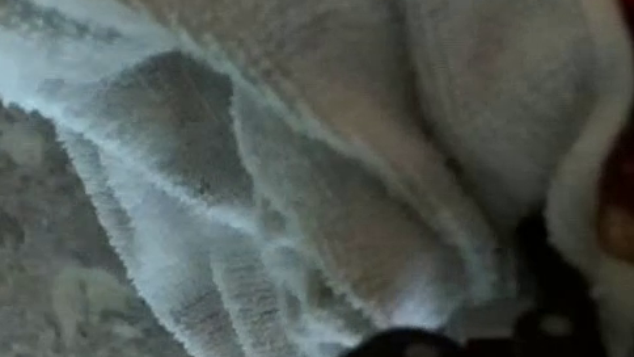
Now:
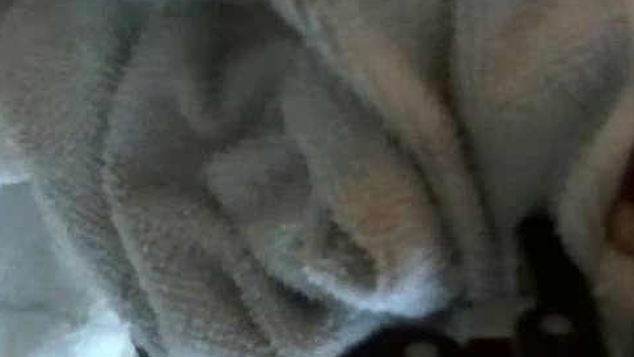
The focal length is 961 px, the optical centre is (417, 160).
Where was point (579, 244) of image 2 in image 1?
moved
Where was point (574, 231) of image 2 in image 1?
moved
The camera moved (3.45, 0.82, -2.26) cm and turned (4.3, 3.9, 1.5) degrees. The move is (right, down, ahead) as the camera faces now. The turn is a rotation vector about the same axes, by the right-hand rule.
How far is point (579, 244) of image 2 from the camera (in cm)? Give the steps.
Match in image 1: it moved, so can't triangulate
Depth by eye ≈ 14.4 cm
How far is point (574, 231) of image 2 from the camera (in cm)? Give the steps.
Match in image 1: it moved, so can't triangulate
Depth by eye ≈ 14.4 cm
